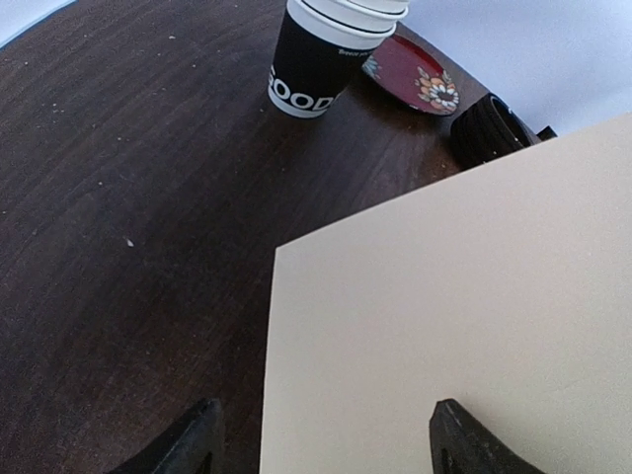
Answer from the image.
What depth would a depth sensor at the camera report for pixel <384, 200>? 29cm
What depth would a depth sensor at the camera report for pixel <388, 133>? 32cm
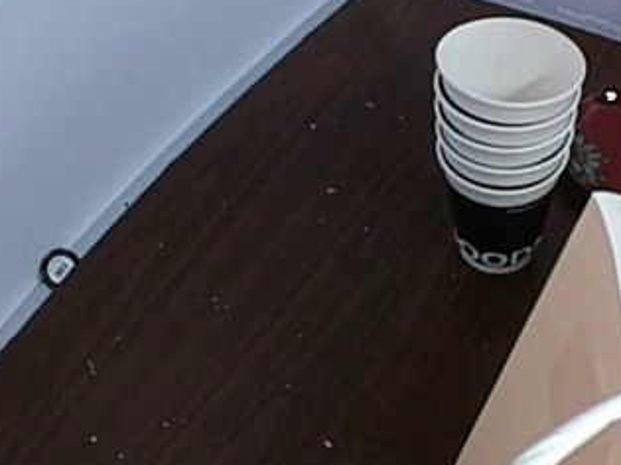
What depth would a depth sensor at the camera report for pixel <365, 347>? 47cm
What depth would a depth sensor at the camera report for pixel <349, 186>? 57cm
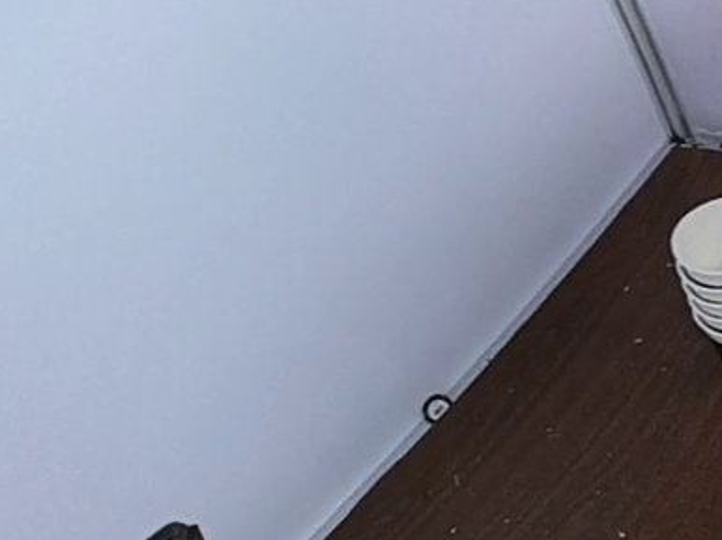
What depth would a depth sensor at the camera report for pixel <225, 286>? 63cm
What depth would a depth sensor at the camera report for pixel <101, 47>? 53cm
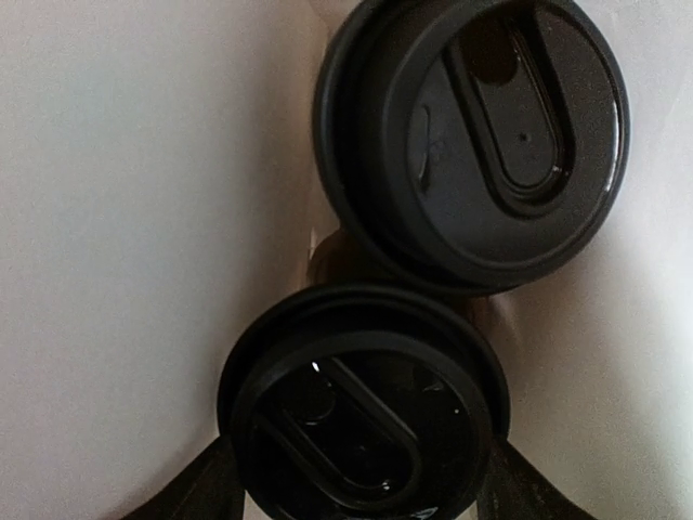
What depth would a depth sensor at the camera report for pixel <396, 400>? 8cm
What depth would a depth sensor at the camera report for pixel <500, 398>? 9cm
